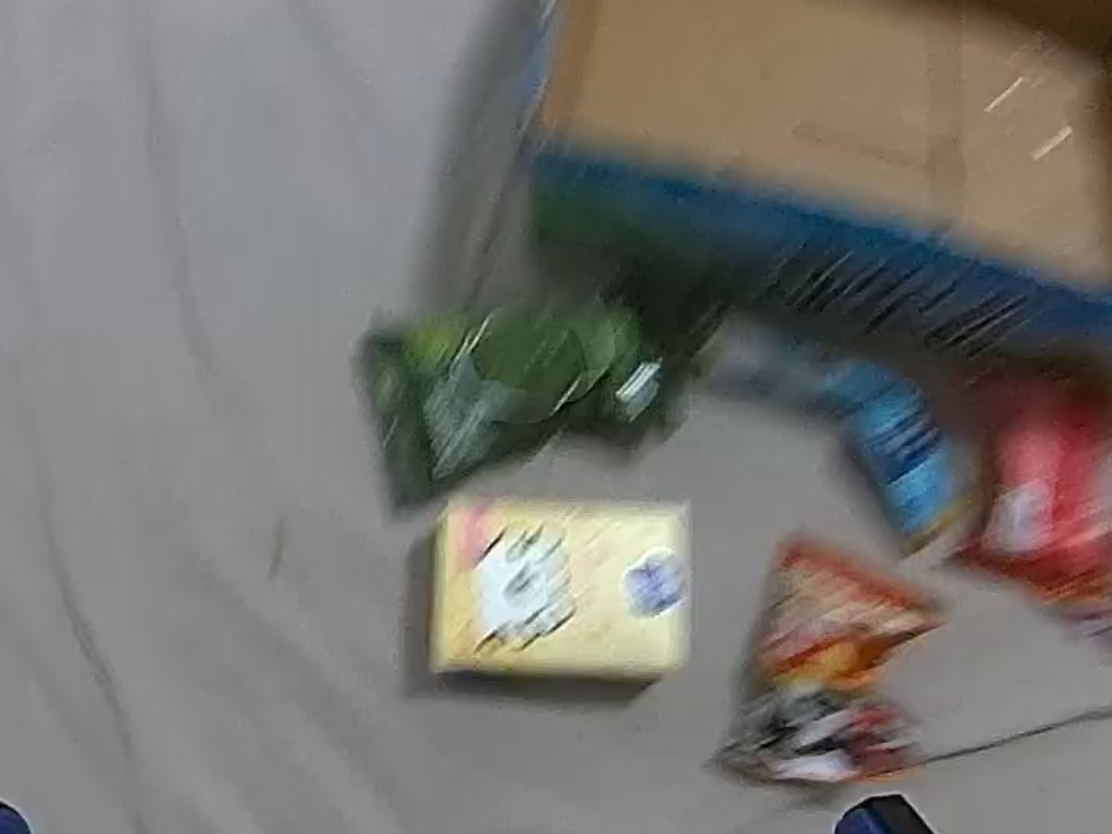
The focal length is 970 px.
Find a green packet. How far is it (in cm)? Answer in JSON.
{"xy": [463, 391], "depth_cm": 40.0}
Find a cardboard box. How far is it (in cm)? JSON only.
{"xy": [846, 84], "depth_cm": 44.7}
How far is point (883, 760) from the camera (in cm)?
36.7
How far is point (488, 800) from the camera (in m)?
0.381
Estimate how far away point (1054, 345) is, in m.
0.353
